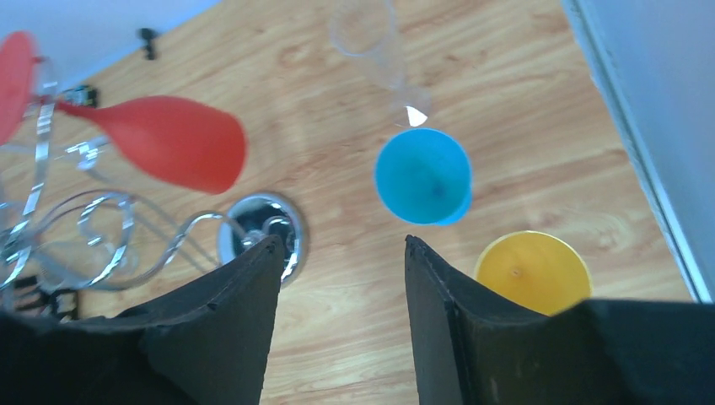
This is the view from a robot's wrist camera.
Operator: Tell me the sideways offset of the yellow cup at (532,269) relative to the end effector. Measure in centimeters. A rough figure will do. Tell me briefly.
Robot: Around 15 centimeters right.
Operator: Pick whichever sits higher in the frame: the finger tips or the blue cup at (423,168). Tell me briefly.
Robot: In the frame, the blue cup at (423,168) appears higher than the finger tips.
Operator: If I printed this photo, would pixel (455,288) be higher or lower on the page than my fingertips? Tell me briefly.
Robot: Pixel (455,288) is lower in the photo.
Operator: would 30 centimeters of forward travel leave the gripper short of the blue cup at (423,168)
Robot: no
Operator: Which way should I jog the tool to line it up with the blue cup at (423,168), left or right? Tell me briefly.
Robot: My answer: right.
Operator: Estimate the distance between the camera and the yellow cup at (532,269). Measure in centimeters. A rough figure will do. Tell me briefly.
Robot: I'd say 28 centimeters.
